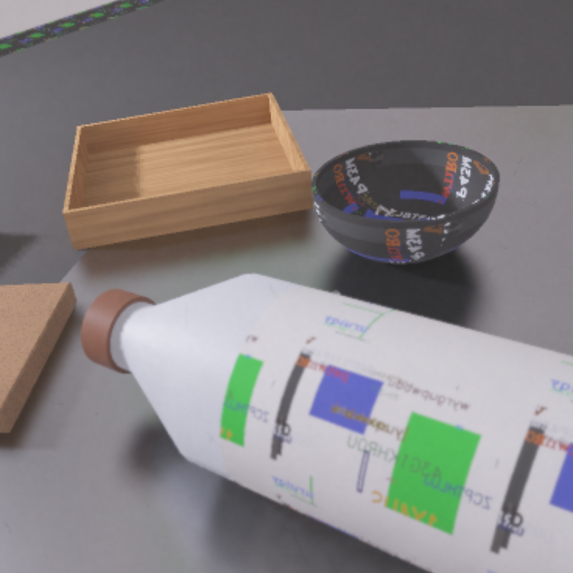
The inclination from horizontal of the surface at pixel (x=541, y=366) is 10°.
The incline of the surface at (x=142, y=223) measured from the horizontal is 90°.
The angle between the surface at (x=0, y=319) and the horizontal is 0°.
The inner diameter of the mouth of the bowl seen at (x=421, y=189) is 8.1 centimeters.
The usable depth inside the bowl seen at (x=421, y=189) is 3.1 centimeters.
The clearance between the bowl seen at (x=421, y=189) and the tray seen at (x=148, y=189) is 2.1 centimeters.
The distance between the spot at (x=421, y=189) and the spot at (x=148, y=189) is 16.6 centimeters.
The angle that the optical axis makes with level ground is 34°.
